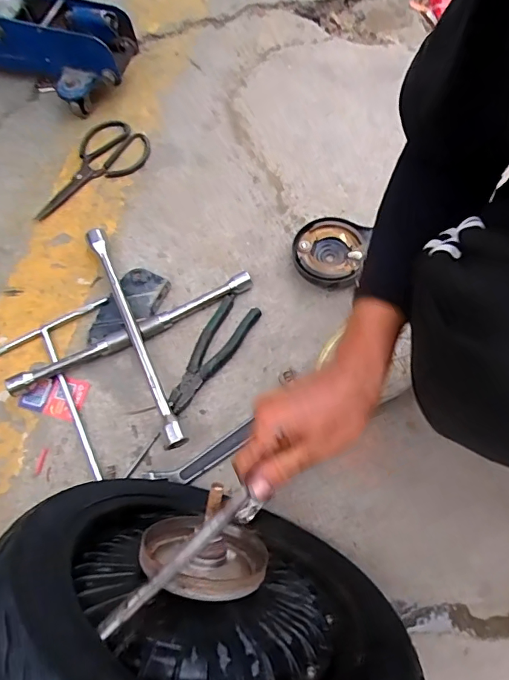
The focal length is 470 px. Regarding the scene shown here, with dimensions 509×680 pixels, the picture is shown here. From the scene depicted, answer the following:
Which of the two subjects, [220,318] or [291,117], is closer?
[220,318]

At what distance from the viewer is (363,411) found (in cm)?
35.7

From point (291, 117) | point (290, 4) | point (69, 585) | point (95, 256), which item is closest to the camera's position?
point (69, 585)

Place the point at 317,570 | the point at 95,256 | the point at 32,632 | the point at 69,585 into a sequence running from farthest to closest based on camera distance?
the point at 95,256
the point at 317,570
the point at 69,585
the point at 32,632

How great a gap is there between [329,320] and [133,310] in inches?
10.92

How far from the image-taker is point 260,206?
0.728 meters

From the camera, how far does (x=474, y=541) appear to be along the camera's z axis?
1.803 ft

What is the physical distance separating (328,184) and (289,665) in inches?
24.75

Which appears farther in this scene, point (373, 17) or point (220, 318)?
point (373, 17)

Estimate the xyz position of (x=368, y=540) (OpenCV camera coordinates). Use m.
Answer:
(0.134, 0.235, 0.556)

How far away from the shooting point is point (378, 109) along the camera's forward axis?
0.789 meters

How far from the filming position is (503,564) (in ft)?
1.776

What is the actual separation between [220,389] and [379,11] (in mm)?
829

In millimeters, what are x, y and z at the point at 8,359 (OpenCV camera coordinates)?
(-337, 26, 652)

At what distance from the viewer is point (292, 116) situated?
0.785 metres

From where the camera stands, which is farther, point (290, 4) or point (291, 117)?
point (290, 4)

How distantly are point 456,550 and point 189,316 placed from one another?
44.2 cm

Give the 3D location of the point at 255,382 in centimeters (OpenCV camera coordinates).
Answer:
(0.1, 5.7, 63.9)

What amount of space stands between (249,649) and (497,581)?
0.361 m

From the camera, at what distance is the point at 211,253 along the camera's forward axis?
0.700m

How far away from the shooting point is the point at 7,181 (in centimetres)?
73.0

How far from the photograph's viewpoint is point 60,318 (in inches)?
26.22

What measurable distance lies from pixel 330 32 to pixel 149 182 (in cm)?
49.3
